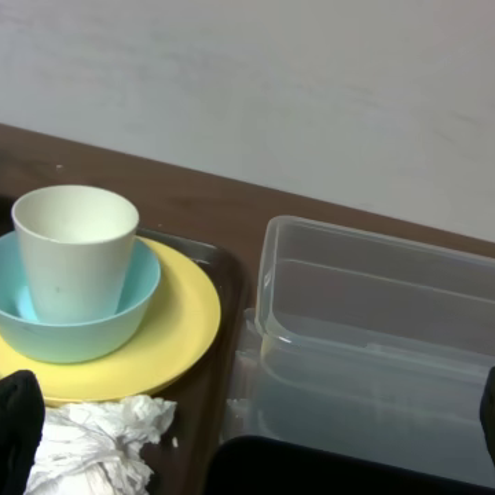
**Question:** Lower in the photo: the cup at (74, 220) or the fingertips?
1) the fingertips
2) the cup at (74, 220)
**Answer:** 1)

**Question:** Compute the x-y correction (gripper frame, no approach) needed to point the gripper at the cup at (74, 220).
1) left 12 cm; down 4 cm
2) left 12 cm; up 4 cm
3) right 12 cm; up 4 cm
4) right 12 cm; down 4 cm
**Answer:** 1)

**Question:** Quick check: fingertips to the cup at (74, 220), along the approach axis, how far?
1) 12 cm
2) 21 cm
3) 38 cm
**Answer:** 2)

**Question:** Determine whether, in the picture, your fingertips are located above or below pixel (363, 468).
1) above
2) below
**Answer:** 1)

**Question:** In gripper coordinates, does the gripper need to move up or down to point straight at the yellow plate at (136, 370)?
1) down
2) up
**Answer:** 1)

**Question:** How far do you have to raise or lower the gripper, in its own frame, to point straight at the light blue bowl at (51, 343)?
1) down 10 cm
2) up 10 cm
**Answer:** 1)

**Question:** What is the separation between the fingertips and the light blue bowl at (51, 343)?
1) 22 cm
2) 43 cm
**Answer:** 1)

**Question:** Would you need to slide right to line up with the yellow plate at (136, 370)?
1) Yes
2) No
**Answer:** 2)

